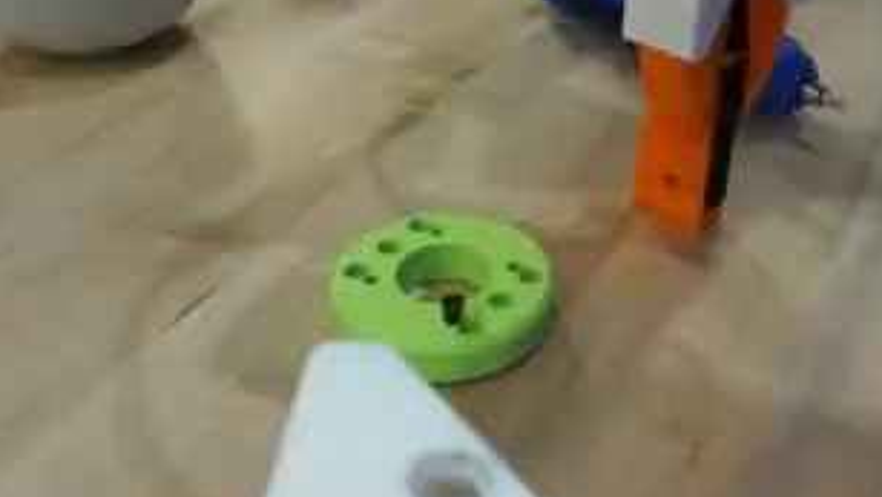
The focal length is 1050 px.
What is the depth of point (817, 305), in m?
0.44
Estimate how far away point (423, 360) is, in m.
0.38
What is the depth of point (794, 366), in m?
0.41
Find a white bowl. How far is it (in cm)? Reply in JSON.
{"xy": [87, 4], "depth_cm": 54.7}
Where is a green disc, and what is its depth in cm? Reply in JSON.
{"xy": [463, 308], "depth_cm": 39.5}
